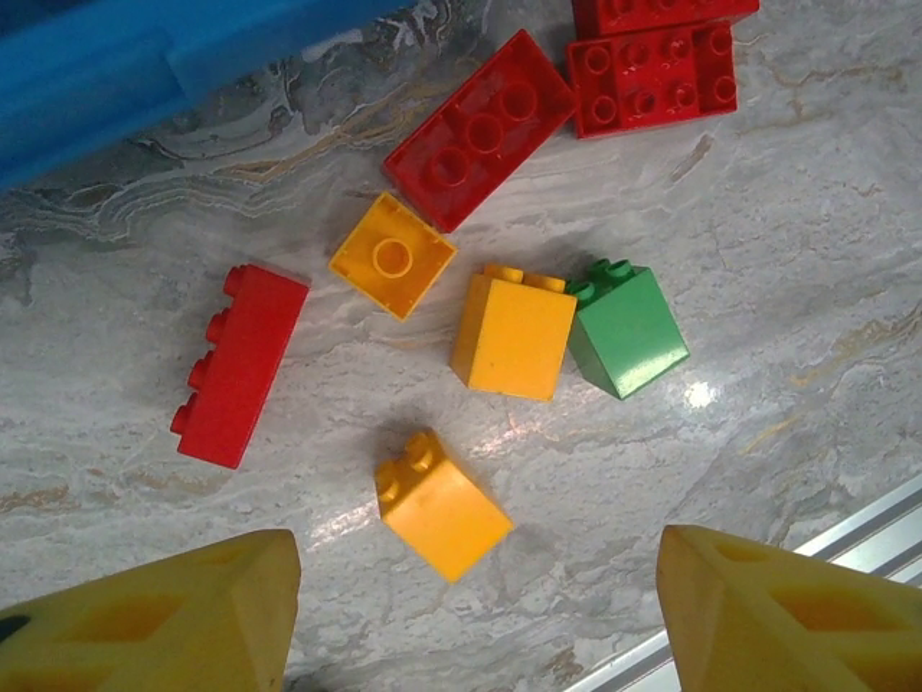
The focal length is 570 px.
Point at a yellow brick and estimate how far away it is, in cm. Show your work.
Pixel: (430, 503)
Edge pixels: (394, 460), (479, 557)
Apparent size = sqrt((479 - 394)^2 + (557 - 460)^2) = 129 px
Physical size: about 4.7 cm
Distance = focal length * physical size / apparent size = 570 * 4.7 / 129 = 20.8 cm
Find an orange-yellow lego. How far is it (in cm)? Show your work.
Pixel: (516, 320)
Edge pixels: (498, 393), (527, 274)
Apparent size = sqrt((527 - 498)^2 + (393 - 274)^2) = 122 px
Physical size: about 4.3 cm
Distance = focal length * physical size / apparent size = 570 * 4.3 / 122 = 20.1 cm
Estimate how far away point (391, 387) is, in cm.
21.9
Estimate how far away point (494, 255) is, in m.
0.218
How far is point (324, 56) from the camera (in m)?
0.192
